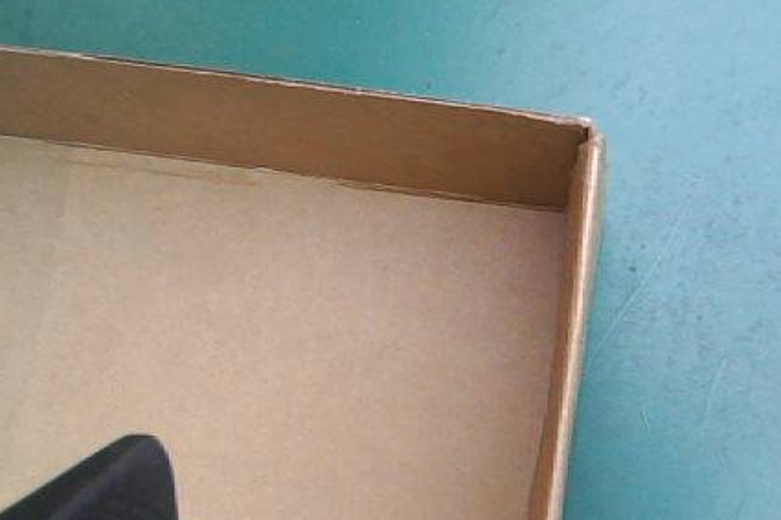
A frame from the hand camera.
Looking at this frame, how far are the fingertips from the box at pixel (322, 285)? Right now, the box is 25.0 centimeters from the gripper tips.
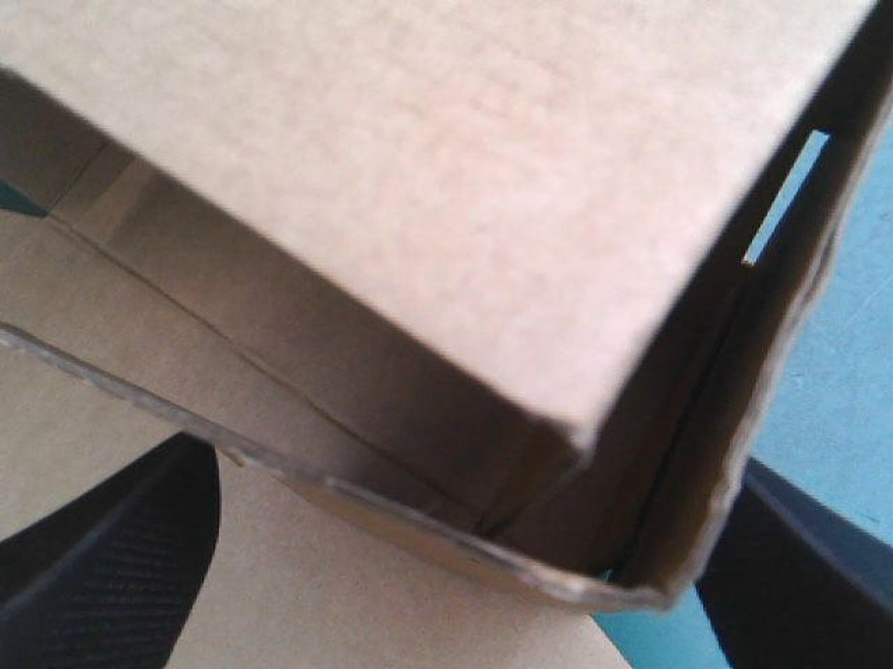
Looking at this frame, how far are the fingertips from the box at pixel (423, 365)? Right now, the box at pixel (423, 365) is 13.9 centimeters from the gripper tips.
